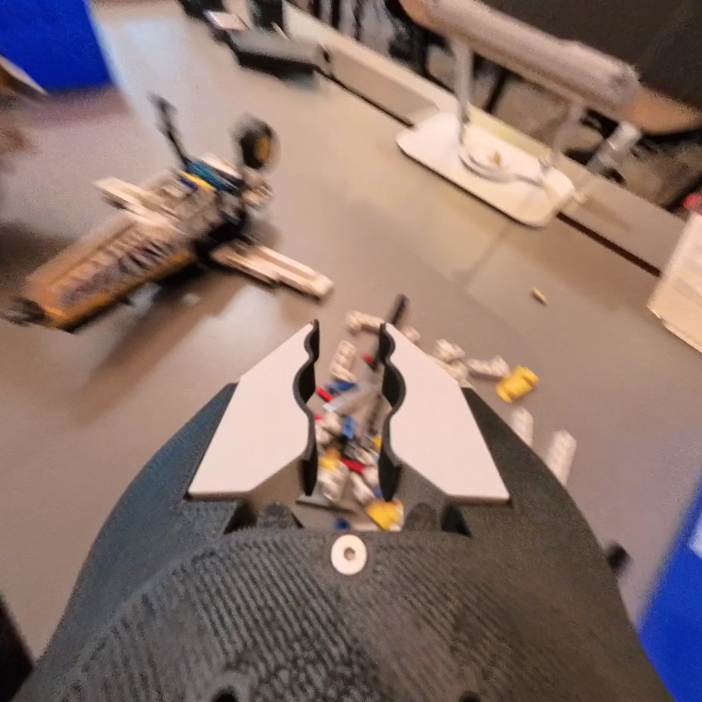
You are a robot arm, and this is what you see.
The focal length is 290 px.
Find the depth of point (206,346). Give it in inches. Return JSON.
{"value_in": 8.9}
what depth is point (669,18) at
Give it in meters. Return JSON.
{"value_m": 0.219}
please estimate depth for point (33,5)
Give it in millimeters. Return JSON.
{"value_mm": 304}
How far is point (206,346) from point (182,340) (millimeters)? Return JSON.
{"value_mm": 19}
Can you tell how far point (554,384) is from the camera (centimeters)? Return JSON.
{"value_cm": 25.5}
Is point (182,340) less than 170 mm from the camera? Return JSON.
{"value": false}
